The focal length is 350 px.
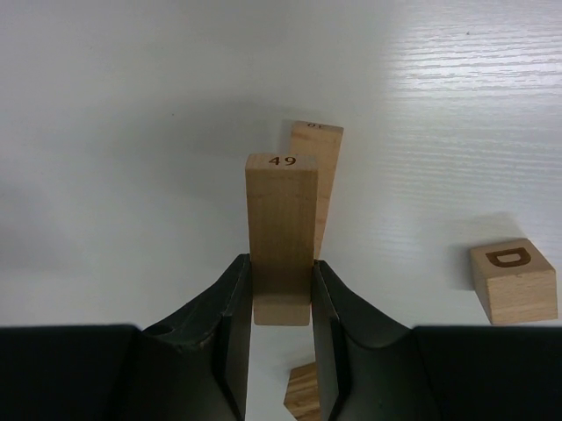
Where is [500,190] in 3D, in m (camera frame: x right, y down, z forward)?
(0.108, -0.012, 0.173)

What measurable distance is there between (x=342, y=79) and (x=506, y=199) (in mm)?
103

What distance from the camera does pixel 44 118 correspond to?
20.6 cm

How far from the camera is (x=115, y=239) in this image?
0.23 metres

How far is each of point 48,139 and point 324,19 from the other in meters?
0.18

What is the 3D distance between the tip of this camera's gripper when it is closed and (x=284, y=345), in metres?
0.12

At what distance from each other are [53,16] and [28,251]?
0.550 feet

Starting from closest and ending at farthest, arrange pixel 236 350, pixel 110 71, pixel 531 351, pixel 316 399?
pixel 531 351
pixel 236 350
pixel 110 71
pixel 316 399

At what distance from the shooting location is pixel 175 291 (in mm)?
244

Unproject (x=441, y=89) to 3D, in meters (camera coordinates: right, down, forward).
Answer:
(0.072, -0.058, 0.160)

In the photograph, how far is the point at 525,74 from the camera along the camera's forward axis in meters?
0.15

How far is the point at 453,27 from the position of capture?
0.487 ft

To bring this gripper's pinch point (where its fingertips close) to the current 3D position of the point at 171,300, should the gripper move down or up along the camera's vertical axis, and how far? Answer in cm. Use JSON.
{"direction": "down", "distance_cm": 4.0}

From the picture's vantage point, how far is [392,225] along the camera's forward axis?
0.19 m

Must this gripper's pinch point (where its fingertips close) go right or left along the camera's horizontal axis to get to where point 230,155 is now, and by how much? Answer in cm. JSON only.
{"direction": "left", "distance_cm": 2.9}

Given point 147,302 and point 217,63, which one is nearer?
point 217,63

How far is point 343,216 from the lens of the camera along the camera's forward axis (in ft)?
0.64

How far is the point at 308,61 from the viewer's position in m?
0.17

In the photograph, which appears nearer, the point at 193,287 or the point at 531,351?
the point at 531,351

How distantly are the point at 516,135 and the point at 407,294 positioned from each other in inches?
4.10

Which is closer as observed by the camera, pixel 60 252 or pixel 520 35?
pixel 520 35

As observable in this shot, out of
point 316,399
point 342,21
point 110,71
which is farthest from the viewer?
point 316,399

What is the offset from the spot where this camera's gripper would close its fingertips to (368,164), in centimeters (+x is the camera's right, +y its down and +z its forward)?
(4.5, -4.8, 3.2)

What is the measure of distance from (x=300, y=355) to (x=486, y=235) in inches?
5.78

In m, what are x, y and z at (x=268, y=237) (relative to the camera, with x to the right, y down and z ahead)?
(-0.007, 0.008, 0.127)

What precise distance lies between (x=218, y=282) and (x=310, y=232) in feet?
0.12

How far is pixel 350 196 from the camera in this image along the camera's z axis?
190mm
